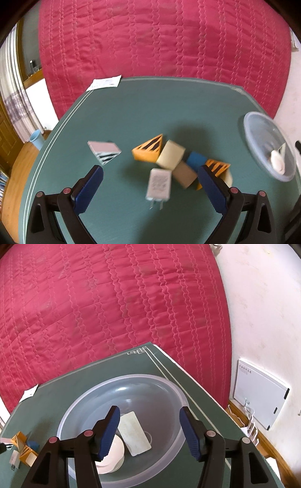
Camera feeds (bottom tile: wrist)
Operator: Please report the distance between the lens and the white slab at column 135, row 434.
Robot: roughly 0.151 m
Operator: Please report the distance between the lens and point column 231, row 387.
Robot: roughly 0.817 m
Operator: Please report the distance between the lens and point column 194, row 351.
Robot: roughly 0.628 m
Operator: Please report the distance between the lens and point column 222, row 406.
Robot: roughly 0.876 m
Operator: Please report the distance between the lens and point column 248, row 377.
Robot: roughly 0.615 m
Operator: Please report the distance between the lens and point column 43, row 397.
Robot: roughly 0.356 m
